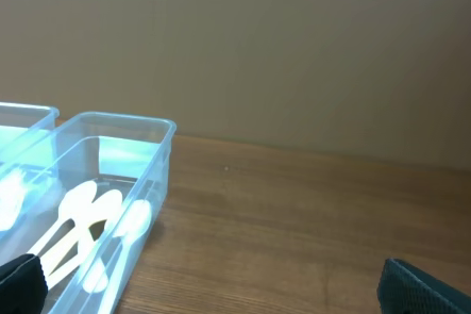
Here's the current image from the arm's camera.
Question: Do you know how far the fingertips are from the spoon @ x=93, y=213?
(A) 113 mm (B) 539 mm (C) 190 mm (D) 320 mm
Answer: D

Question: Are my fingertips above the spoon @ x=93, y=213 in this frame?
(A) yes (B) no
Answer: B

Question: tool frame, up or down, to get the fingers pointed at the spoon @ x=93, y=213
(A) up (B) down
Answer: B

